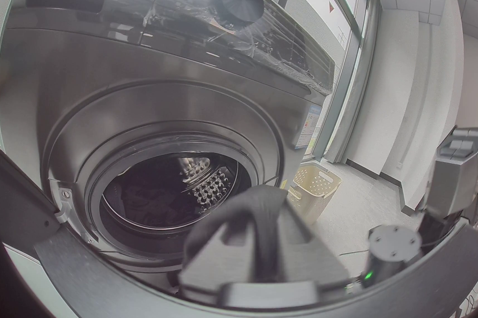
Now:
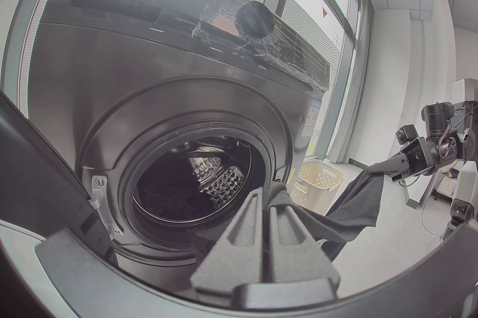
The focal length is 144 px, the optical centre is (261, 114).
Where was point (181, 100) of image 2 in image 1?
[137, 110]
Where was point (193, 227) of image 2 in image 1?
[174, 235]
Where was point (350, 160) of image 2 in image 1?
[348, 161]
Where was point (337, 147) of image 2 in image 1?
[336, 147]
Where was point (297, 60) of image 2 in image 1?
[294, 57]
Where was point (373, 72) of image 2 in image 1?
[377, 73]
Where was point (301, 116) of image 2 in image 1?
[296, 124]
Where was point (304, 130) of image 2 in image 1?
[300, 139]
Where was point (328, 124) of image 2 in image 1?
[328, 123]
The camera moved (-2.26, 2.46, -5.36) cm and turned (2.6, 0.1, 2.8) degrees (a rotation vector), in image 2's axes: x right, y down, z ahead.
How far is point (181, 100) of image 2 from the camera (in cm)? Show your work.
Same point in image 1: (137, 110)
Lens distortion: too large to triangulate
Estimated depth ≈ 17.2 cm
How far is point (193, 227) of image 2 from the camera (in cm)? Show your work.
Same point in image 1: (174, 235)
Lens distortion: too large to triangulate
Estimated depth ≈ 29.3 cm
